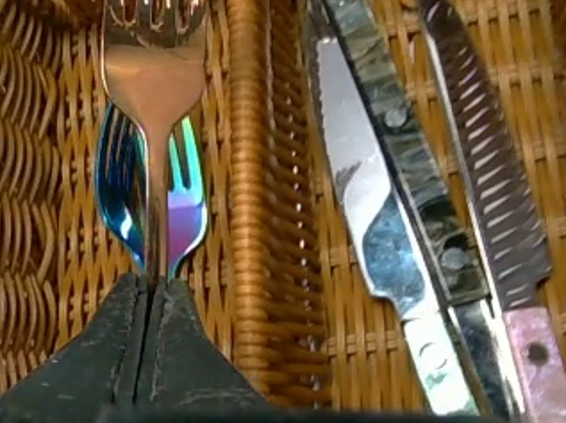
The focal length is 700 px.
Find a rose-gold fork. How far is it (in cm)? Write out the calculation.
Location: (152, 65)
Edge pixels: (103, 50), (206, 56)
Size in pixels = √((206 - 103)² + (56 - 50)²) = 103 px
Physical size ≈ 2.3 cm
Depth = focal length × physical size / size in pixels = 700 × 2.3 / 103 = 15.6 cm
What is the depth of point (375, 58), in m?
0.217
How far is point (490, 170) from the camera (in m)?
0.199
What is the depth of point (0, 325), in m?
0.219
